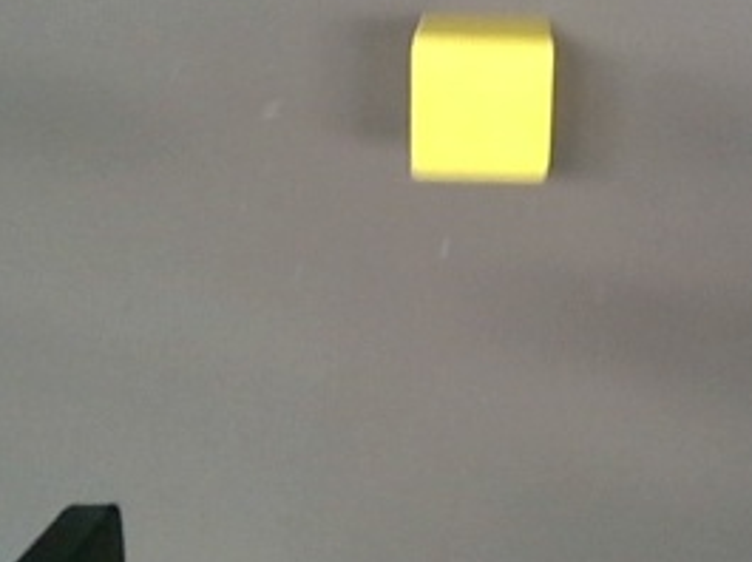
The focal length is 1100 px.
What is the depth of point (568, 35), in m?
0.428
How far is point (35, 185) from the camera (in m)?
0.446
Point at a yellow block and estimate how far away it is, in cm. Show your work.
Pixel: (480, 72)
Endpoints: (412, 97), (551, 97)
Span in the image = 551 − 412 = 139 px
Actual span ≈ 4.8 cm
Distance = focal length × actual span ÷ span in the image = 1100 × 4.8 ÷ 139 = 38.0 cm
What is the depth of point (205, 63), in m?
0.432
